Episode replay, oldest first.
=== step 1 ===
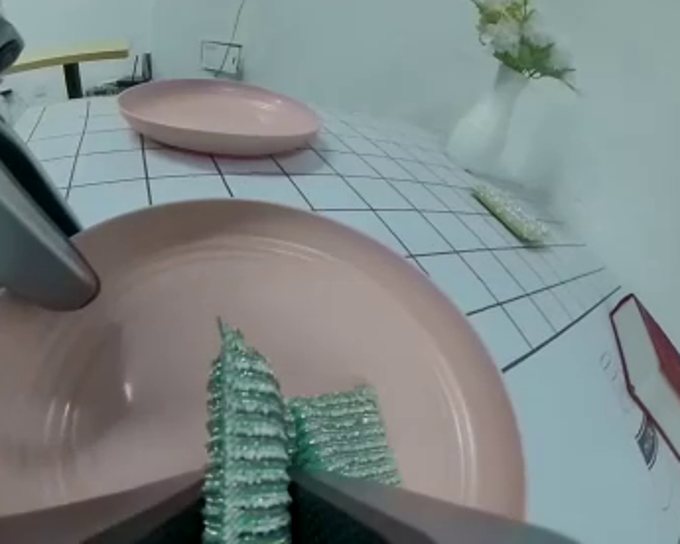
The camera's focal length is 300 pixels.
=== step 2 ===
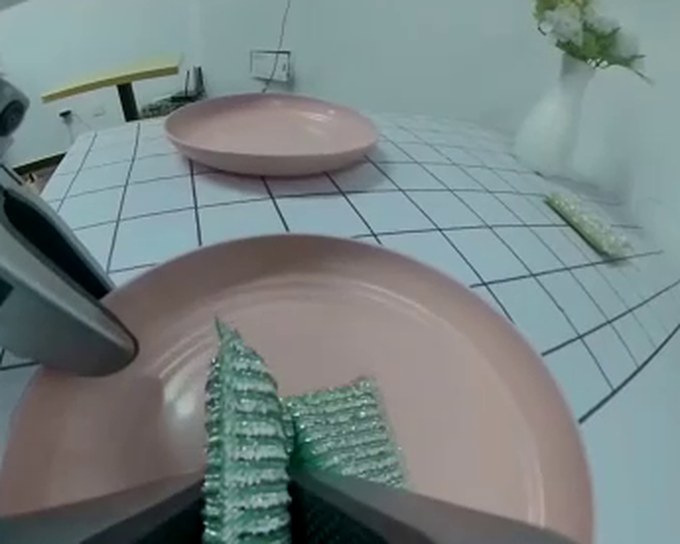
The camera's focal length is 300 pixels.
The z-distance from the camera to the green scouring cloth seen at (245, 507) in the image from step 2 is 5 cm.
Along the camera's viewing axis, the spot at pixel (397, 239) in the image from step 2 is 25 cm out.
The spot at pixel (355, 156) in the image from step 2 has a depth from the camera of 29 cm.
